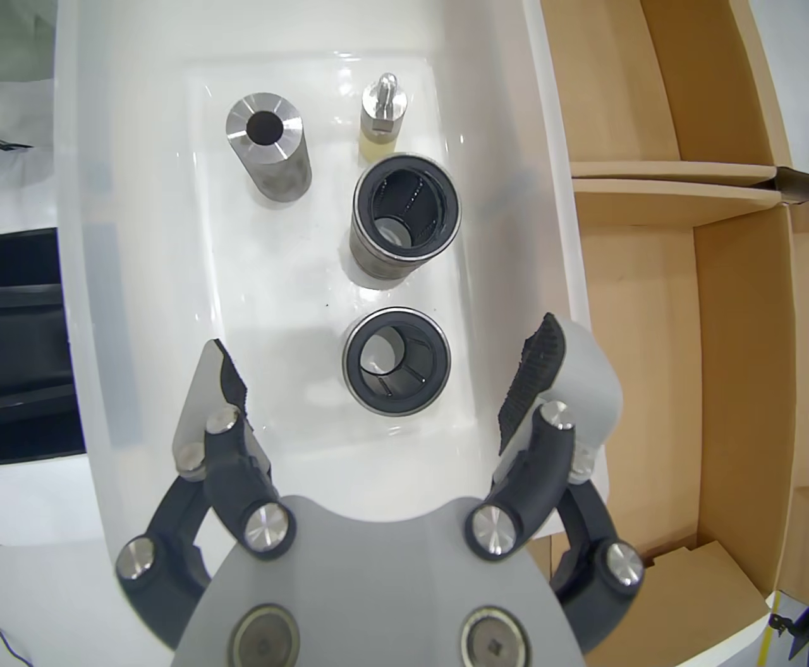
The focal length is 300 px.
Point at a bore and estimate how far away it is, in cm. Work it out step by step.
Position in the image: (265, 128)
Endpoints: (252, 141), (277, 115)
Apparent size = √((277 - 252)² + (141 - 115)²) = 36 px
Physical size ≈ 1.8 cm
Distance = focal length · physical size / apparent size = 300 · 1.8 / 36 = 15.0 cm
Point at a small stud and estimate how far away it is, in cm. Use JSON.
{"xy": [379, 117], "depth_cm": 16.4}
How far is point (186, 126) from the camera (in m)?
0.188
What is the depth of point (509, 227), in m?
0.159
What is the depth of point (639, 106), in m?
0.239
